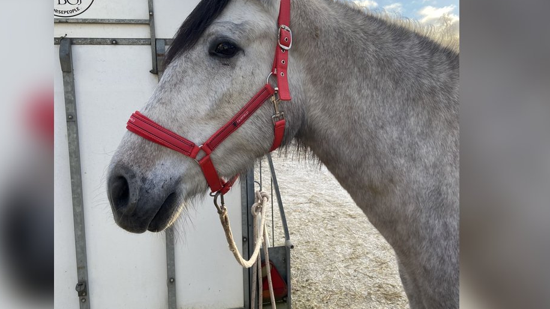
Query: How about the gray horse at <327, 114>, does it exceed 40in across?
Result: no
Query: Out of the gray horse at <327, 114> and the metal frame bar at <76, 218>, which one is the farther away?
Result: the metal frame bar
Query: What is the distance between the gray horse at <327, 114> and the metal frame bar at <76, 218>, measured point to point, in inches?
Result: 34.7in
